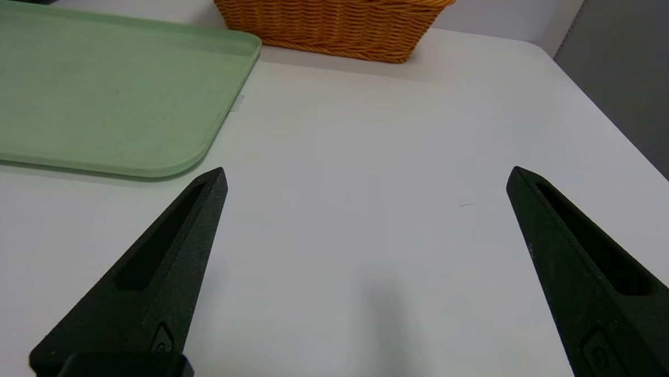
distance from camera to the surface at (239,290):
20.1 centimetres
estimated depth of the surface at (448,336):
19.3 centimetres
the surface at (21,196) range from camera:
23.3 centimetres
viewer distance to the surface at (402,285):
21.4 centimetres
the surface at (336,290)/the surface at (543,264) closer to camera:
The surface at (543,264)
